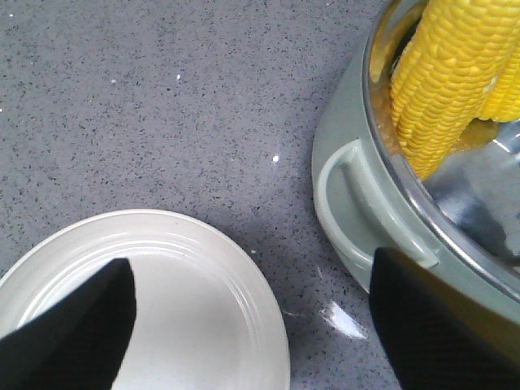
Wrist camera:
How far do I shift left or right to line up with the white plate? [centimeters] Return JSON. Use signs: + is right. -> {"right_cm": -2.5}
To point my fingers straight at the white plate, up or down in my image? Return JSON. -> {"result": "down"}
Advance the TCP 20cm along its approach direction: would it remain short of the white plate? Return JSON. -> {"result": false}
